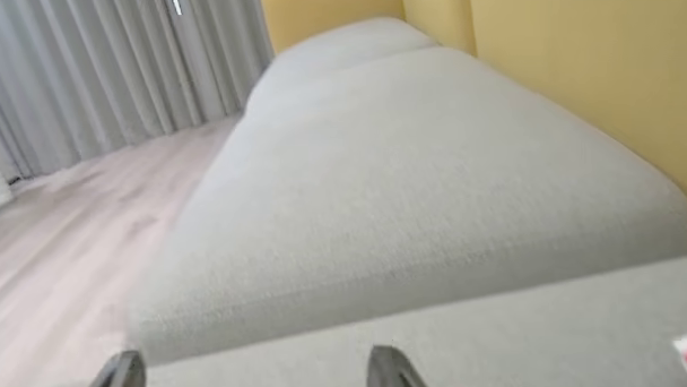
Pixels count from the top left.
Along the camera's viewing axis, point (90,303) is 142.1 centimetres out.
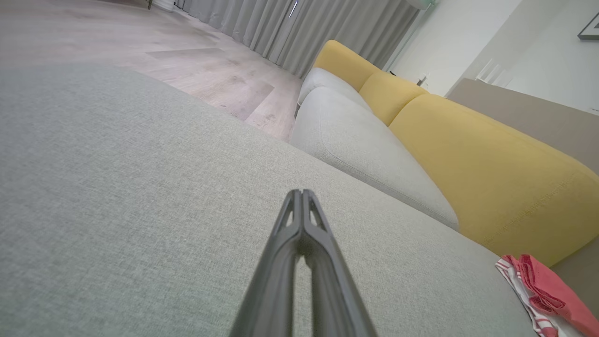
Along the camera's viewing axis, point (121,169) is 18.6 centimetres out.
